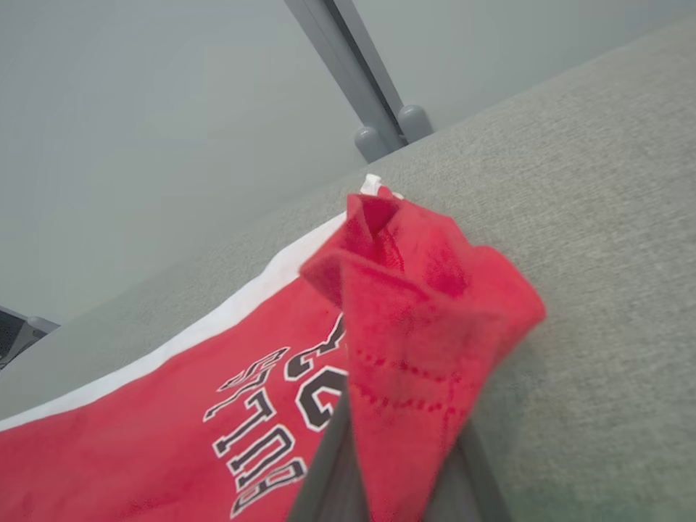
- Tell me how far into the scene pixel (x=508, y=242) sits, measured from the camera. In m, please.
- 0.129 metres
- Let me know whether pixel (x=170, y=71) is farther from the camera than 0.97 metres. Reply YES or NO.
- NO
- Estimate the distance that separates pixel (x=101, y=116) and pixel (x=508, y=242). In m, please.
- 0.594 metres
- How far away from the viewer does pixel (x=546, y=186) sit, in m?
- 0.136 metres
- Tell me how far into the scene pixel (x=246, y=172) sits, measured from the camera. In m, please.
- 0.595 metres
- For pixel (x=101, y=116) and pixel (x=597, y=465), how much farther from the camera is the first, in m?
- 0.462 metres
- From pixel (x=597, y=465), how far is pixel (x=546, y=186), in m?
- 0.102 metres
- Quick one: depth of pixel (x=639, y=209), in m?
- 0.107 metres
